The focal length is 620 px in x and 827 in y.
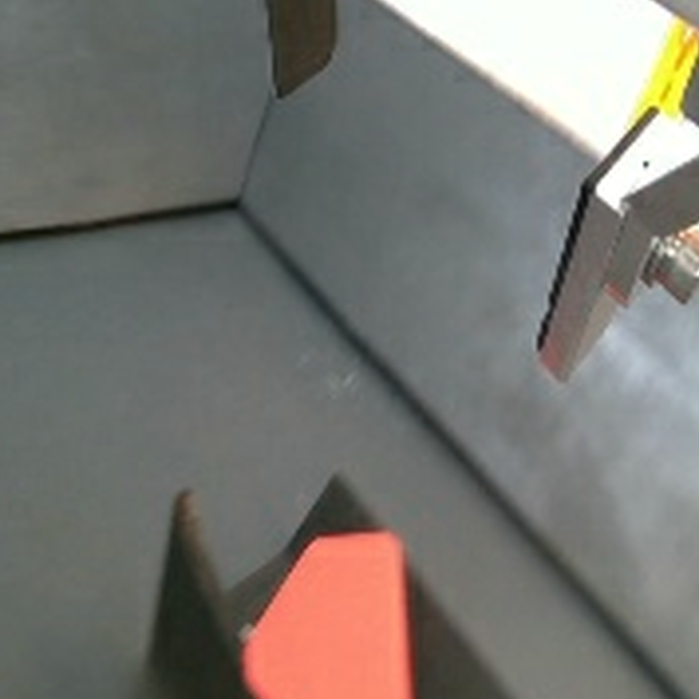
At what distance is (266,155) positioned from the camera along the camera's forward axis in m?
0.55

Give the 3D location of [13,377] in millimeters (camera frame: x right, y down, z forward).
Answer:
(-183, 11, 346)

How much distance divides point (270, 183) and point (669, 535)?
1.204ft

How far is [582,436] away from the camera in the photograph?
0.40 meters

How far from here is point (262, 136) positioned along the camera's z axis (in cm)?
55.6

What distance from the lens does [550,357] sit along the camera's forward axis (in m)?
0.12

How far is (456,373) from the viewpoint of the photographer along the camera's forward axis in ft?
1.43

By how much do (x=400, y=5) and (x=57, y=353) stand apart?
1.548ft

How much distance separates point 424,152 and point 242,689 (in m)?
0.36

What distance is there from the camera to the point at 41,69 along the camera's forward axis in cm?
42.8

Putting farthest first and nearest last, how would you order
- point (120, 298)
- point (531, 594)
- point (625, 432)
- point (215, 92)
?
point (215, 92)
point (120, 298)
point (625, 432)
point (531, 594)

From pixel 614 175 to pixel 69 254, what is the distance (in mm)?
406

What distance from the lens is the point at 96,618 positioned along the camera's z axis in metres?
0.28

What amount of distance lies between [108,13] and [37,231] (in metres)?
0.14

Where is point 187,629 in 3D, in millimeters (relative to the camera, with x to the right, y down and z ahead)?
(-61, 80, 241)

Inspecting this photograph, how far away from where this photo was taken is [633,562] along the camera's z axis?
368 mm

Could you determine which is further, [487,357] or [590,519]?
[487,357]

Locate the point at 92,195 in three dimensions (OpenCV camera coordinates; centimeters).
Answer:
(-18.5, -8.4, 45.1)

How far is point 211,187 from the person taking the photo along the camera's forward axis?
20.53 inches

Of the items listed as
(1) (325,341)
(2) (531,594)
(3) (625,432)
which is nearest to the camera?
(2) (531,594)

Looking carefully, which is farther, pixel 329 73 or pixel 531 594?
pixel 329 73

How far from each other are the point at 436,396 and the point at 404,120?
0.619 feet

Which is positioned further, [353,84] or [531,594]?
[353,84]
